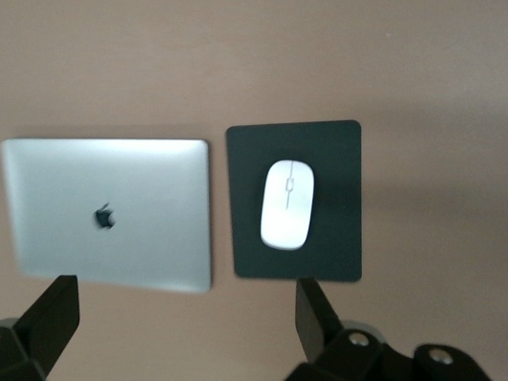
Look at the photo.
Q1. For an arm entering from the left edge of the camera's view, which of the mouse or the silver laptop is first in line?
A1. the silver laptop

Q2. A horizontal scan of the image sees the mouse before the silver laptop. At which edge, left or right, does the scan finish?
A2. left

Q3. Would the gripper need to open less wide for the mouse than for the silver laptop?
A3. yes

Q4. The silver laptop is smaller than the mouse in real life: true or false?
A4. false

